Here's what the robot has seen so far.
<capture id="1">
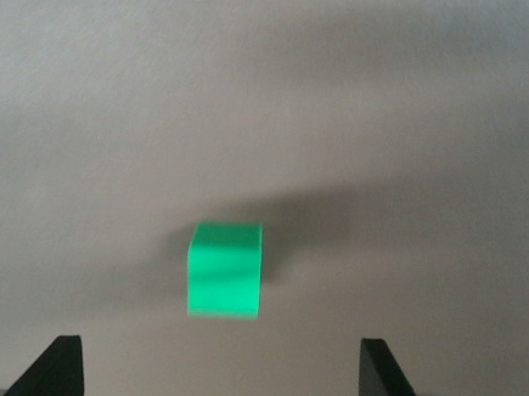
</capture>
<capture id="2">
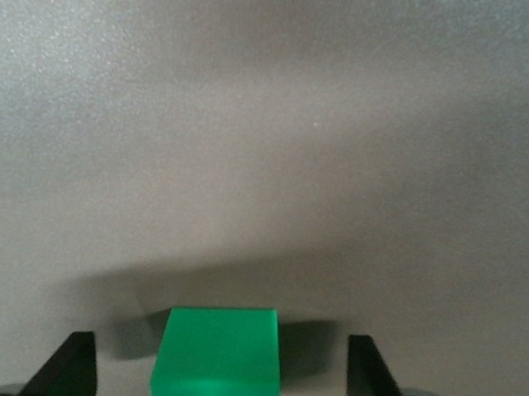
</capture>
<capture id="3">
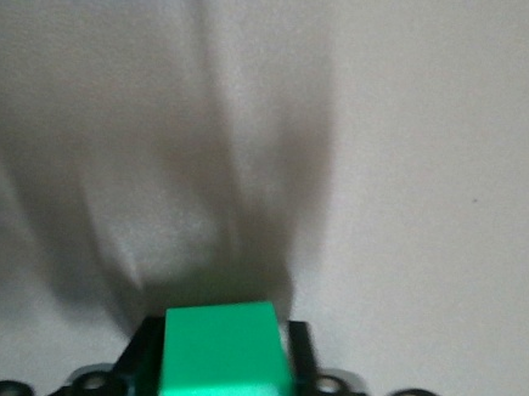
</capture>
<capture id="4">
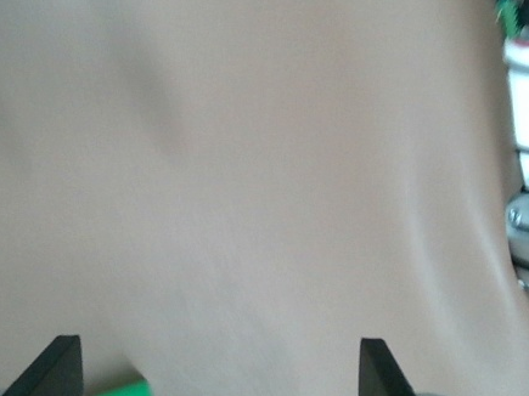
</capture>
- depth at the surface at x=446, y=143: 37.1 centimetres
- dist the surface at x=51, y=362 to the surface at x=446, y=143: 32.7 centimetres
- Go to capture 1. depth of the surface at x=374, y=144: 23.2 centimetres
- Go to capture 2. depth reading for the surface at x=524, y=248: 14.0 centimetres
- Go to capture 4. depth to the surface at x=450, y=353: 40.0 centimetres
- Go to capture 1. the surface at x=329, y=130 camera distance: 23.0 centimetres
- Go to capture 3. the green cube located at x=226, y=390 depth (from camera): 11.9 centimetres
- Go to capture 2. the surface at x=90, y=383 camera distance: 14.7 centimetres
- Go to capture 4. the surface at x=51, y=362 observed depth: 12.9 centimetres
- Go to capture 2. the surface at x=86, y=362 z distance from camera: 14.3 centimetres
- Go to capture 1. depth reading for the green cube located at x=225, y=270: 21.4 centimetres
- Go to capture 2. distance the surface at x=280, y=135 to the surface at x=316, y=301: 5.3 centimetres
